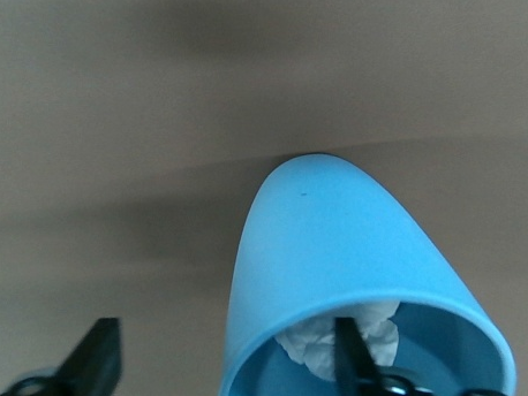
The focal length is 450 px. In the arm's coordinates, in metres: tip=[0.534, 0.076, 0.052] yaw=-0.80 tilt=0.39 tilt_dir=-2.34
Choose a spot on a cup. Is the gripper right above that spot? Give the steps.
Cup: at (344, 253)
Where the gripper would land: (231, 240)
Gap right in the image ≈ 0.035 m
Gap up in the image ≈ 0.056 m (as if seen from straight overhead; perspective puts the point's pixel below the landing spot)
Image right, in the arm's axes = (cos(yaw), sin(yaw)) = (cos(-0.80), sin(-0.80)) = (0.697, -0.717)
Image up, in the arm's axes = (-sin(yaw), cos(yaw)) = (0.717, 0.697)
Move = gap right × image right + gap up × image up = 0.035 × (0.697, -0.717) + 0.056 × (0.717, 0.697) = (0.065, 0.014) m
Goal = tip + move = (0.534, 0.076) + (0.065, 0.014) = (0.599, 0.090) m
Length of the move = √(0.065² + 0.014²) = 0.066 m
Lined up (within 0.02 m)? 0.066 ≥ 0.02, so no
